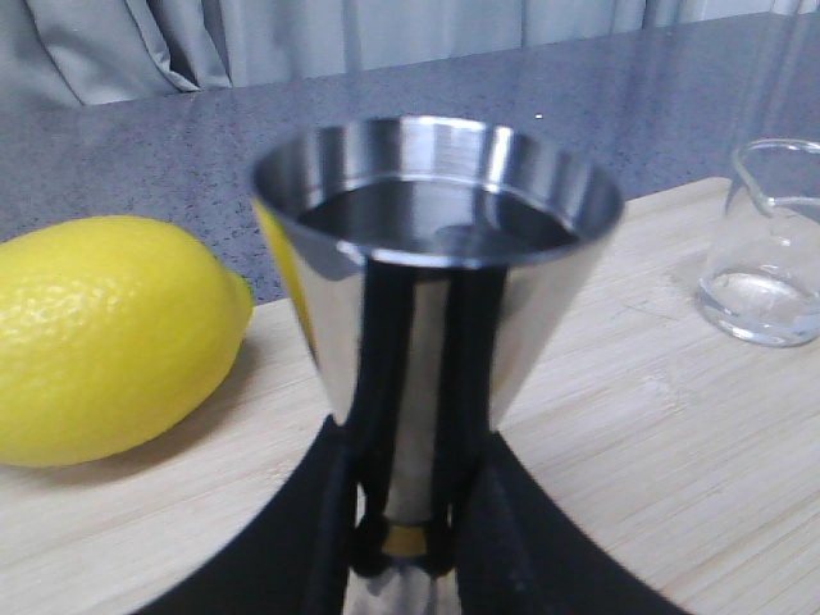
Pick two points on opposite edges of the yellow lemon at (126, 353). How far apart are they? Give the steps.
Physical size ~ 6.4 cm
Edges: (126, 217), (126, 450)
Size in pixels = 450 - 217 = 233 px
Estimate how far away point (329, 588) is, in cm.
7.4
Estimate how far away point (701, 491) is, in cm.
18.0
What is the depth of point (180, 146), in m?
0.420
